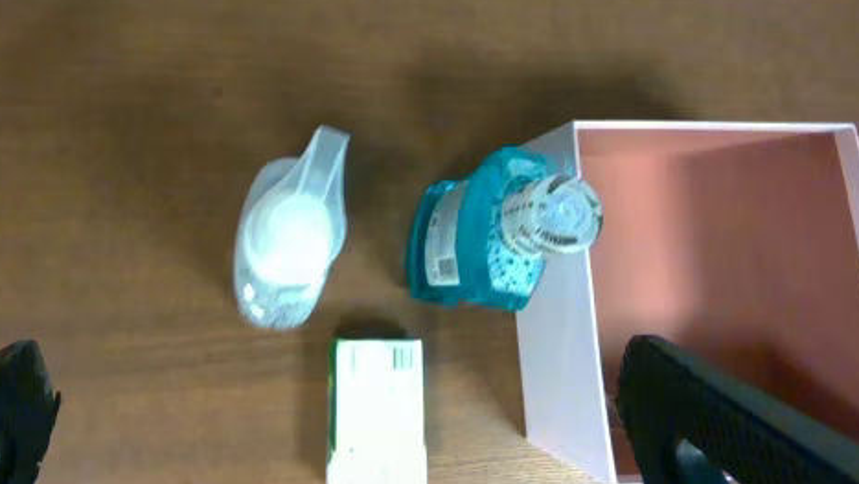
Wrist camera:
[request] What distance is the blue bottle from the robot's fingertips? Use centimetres.
[reply] 18 cm
